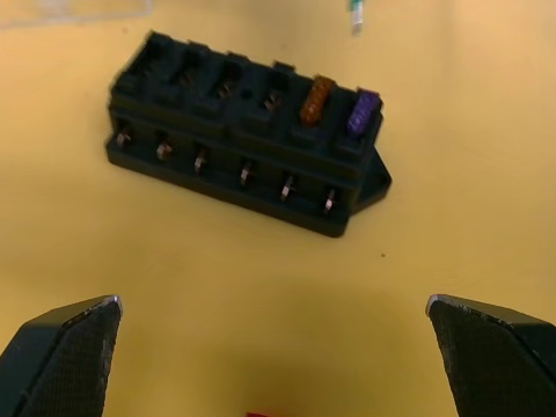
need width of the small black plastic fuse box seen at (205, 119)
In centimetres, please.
4.9
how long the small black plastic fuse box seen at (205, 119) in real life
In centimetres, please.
10.1
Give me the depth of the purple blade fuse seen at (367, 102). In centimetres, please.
14.4
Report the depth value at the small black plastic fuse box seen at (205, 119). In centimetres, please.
15.0
